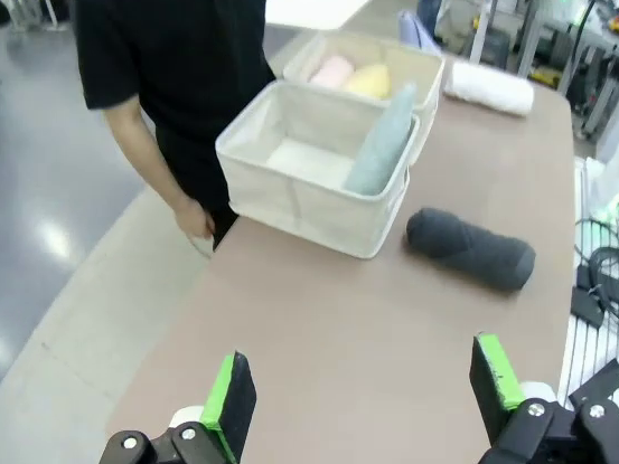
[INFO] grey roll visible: yes
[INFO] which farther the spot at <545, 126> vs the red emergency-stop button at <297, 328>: no red emergency-stop button in view
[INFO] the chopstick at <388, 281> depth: not found
